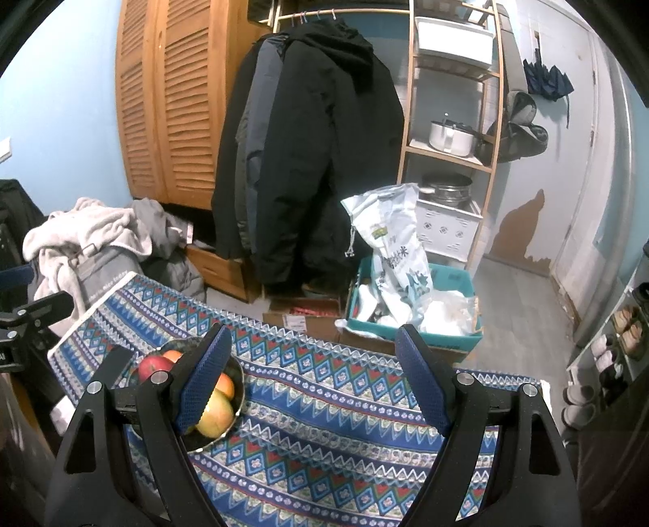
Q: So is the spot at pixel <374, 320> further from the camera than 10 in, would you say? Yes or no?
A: Yes.
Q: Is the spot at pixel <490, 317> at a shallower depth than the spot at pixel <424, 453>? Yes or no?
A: No.
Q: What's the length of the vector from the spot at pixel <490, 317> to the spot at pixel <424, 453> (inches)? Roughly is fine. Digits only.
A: 38
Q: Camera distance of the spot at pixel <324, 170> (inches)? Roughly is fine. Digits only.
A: 23
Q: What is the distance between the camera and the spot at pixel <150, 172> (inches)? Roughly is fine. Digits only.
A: 34
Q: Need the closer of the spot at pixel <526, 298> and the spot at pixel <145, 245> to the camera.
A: spot at pixel <145, 245>
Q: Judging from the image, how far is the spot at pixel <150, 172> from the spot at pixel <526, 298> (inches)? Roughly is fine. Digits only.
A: 82
